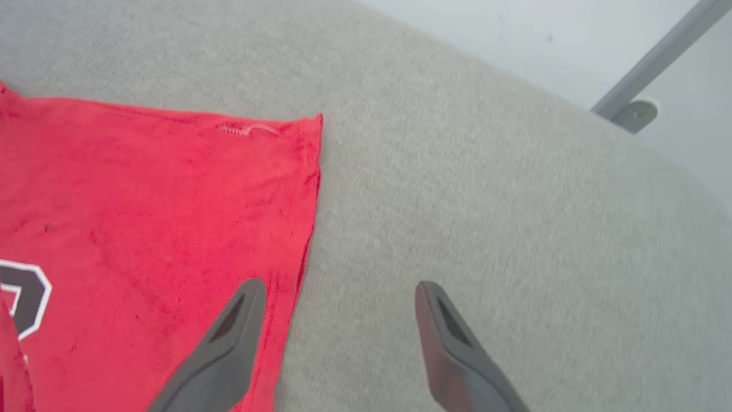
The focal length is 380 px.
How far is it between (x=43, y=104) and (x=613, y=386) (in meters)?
0.430

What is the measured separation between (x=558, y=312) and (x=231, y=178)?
0.796 feet

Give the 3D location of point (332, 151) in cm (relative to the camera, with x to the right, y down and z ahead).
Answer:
(-2.5, -3.9, 28.1)

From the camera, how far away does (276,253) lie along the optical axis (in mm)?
245

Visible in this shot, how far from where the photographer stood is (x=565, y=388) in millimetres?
254

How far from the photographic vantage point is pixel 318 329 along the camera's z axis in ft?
0.779

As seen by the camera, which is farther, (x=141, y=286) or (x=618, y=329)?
(x=618, y=329)

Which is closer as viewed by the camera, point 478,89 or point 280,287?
point 280,287

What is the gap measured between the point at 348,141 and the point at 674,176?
0.287m

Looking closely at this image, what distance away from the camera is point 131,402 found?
187mm

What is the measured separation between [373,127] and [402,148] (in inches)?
1.08

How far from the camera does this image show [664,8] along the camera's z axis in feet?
1.423

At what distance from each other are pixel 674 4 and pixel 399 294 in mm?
440

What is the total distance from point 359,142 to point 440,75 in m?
0.103

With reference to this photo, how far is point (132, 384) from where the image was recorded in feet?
0.627

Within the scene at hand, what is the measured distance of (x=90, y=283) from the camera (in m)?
0.208

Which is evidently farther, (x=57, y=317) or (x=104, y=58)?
(x=104, y=58)

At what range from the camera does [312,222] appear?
25.5 centimetres

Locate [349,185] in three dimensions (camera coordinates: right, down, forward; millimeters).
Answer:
(-12, -14, 273)

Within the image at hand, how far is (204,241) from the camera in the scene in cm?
24.0

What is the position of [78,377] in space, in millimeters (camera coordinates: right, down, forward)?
(-159, 95, 193)
